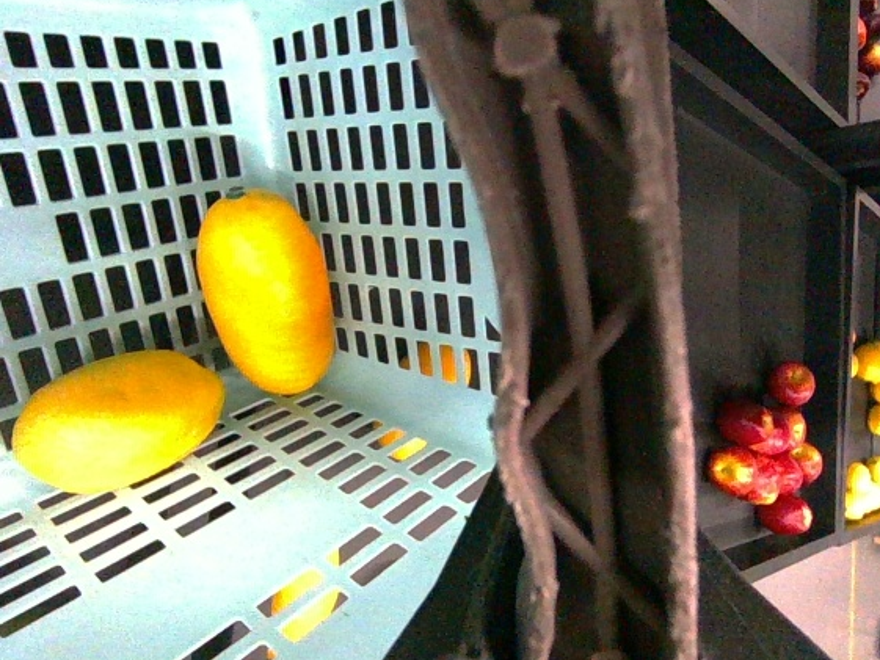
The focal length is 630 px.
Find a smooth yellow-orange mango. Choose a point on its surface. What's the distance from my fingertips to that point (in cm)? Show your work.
Where the fingertips would meet: at (564, 426), depth: about 10.2 cm
Smooth yellow-orange mango: at (262, 273), depth: about 27.5 cm
Ahead = object depth - fingertip depth = 27.5 - 10.2 = 17.3 cm
Right of the fingertips: about -11.5 cm
Down from the fingertips: about -3.6 cm
Straight-line distance = sqrt(ahead^2 + right^2 + down^2) = sqrt(17.3^2 + (-11.5)^2 + (-3.6)^2) = 21.1 cm
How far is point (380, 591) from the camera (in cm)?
22.1
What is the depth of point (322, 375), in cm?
31.9
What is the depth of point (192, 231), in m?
0.300
